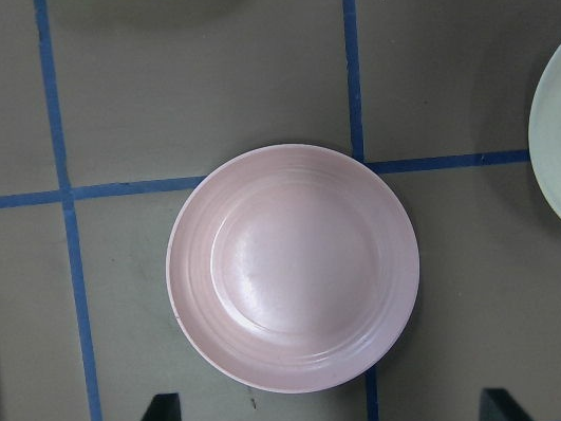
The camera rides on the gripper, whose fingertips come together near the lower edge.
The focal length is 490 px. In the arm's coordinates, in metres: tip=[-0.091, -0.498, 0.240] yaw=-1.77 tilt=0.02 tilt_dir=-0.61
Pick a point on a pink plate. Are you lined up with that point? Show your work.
Pink plate: at (292, 255)
Where the gripper would land: (304, 265)
Gap right in the image ~ -0.010 m
Gap up in the image ~ 0.009 m
Image right, in the arm's axes = (cos(yaw), sin(yaw)) = (cos(-1.77), sin(-1.77)) = (-0.198, -0.980)
Image up, in the arm's axes = (-sin(yaw), cos(yaw)) = (0.980, -0.198)
Move = gap right * image right + gap up * image up = -0.010 * (-0.198, -0.980) + 0.009 * (0.980, -0.198) = (0.011, 0.008) m
New position = tip + move = (-0.091, -0.498) + (0.011, 0.008) = (-0.080, -0.490) m
Distance to move = sqrt(0.011**2 + 0.008**2) = 0.014 m
Lined up (within 0.02 m)? 0.014 < 0.02, so yes
